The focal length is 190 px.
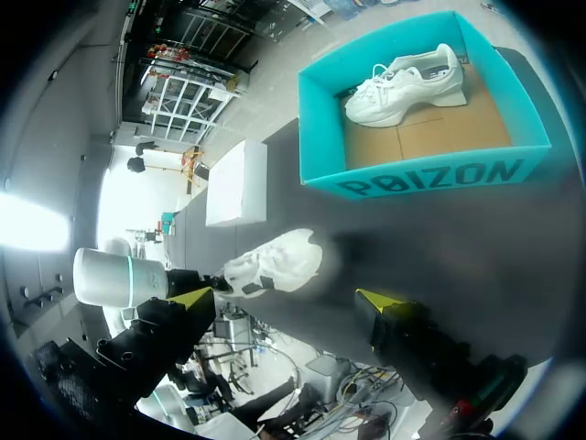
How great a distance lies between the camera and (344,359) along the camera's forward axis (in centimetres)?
102.9

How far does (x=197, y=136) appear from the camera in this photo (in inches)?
168.57

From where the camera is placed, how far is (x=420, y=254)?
29.3cm

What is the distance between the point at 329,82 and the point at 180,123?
4842mm

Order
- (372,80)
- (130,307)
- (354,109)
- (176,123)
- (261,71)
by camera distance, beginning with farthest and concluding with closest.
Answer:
1. (176,123)
2. (261,71)
3. (354,109)
4. (372,80)
5. (130,307)

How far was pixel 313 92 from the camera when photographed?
36.5cm

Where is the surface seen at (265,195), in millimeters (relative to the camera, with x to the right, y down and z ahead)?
(-74, -90, 678)

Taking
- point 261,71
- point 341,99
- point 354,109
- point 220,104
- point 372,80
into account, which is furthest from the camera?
point 220,104

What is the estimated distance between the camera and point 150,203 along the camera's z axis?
142.98 inches

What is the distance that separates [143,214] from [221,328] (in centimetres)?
325.2

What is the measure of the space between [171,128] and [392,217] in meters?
5.29

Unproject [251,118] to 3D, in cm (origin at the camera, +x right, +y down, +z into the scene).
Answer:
(-51.8, -149.3, 250.9)

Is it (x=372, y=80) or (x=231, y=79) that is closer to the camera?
(x=372, y=80)

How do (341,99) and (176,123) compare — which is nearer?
(341,99)

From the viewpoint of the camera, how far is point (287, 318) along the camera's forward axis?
0.56 meters

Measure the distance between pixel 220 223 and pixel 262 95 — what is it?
2404mm

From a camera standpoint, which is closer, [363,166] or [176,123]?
[363,166]

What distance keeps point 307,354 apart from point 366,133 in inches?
68.70

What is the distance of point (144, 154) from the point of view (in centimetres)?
357.4

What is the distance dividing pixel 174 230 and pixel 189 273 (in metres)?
2.45

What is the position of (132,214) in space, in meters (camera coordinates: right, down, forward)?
(-3.453, -0.139, 3.308)

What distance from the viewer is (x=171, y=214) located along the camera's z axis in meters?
2.63

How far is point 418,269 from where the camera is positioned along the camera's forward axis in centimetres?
29.3
